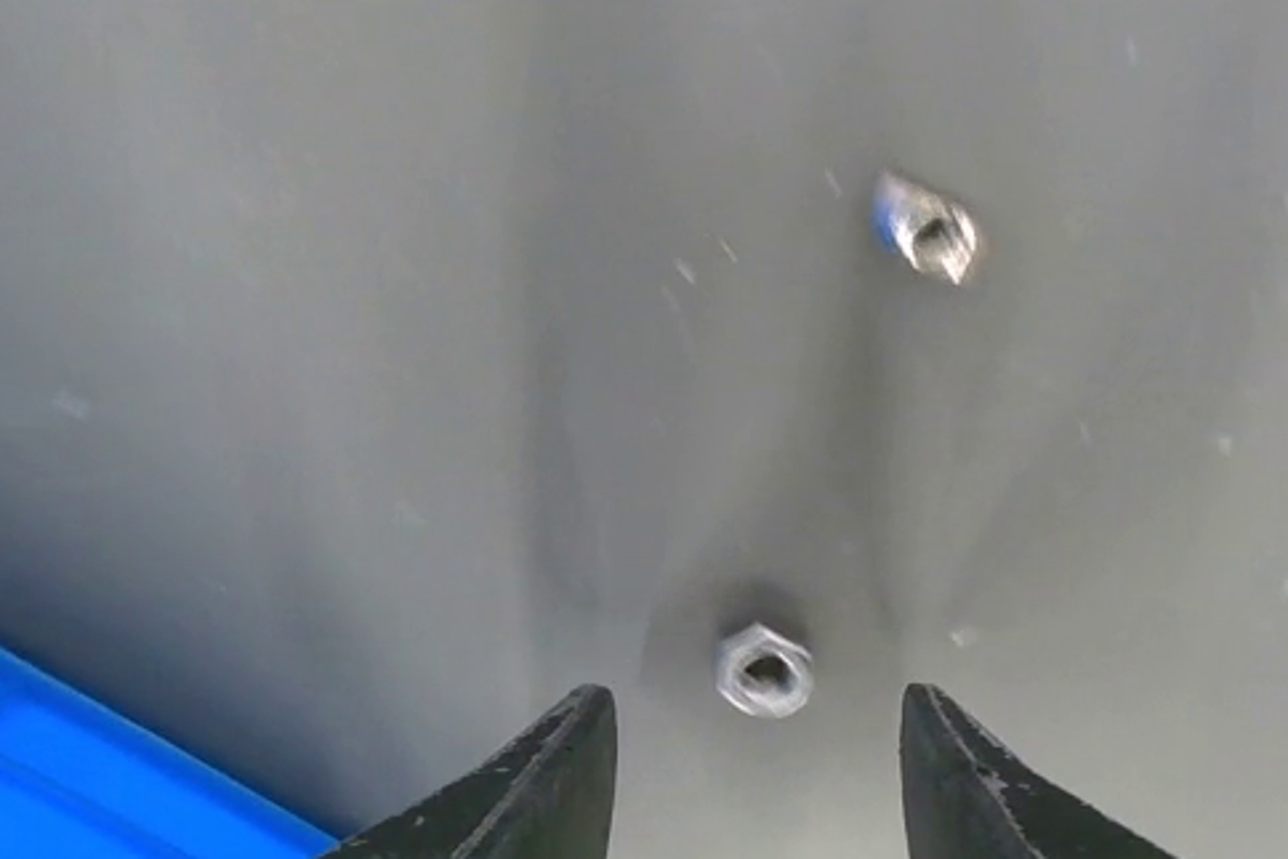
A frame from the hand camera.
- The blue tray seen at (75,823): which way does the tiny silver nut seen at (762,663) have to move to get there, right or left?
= left
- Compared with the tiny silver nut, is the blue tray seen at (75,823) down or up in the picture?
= down
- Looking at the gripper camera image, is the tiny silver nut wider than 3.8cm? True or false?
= false
